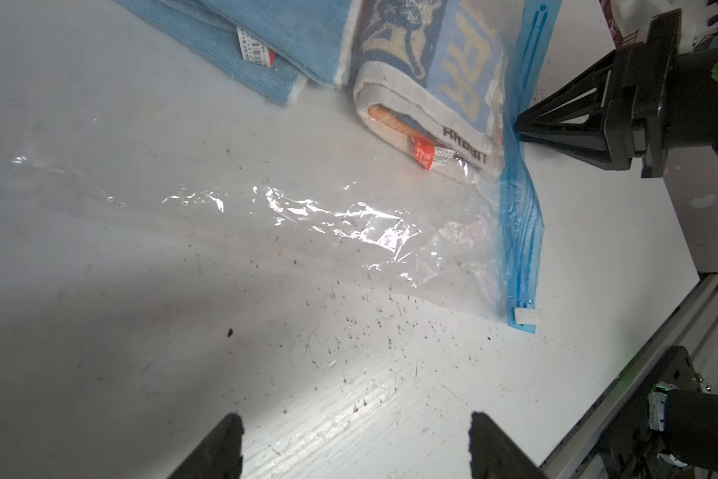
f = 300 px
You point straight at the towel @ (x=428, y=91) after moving 0.051 metres right and 0.089 metres up.
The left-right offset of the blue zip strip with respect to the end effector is 0.145 metres right.
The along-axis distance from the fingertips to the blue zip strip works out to 0.184 metres.
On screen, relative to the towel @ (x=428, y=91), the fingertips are lower.
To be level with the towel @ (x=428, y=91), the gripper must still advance 0.166 metres.
